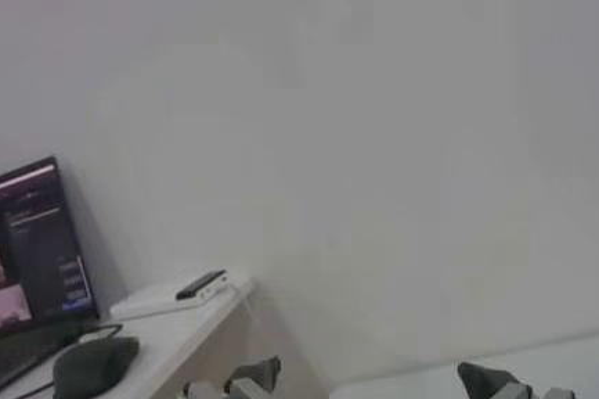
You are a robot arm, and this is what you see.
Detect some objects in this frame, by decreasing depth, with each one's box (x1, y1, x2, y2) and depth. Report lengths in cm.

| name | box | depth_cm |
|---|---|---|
| white box | [111, 272, 232, 321] | 61.9 |
| black smartphone | [176, 270, 227, 301] | 59.9 |

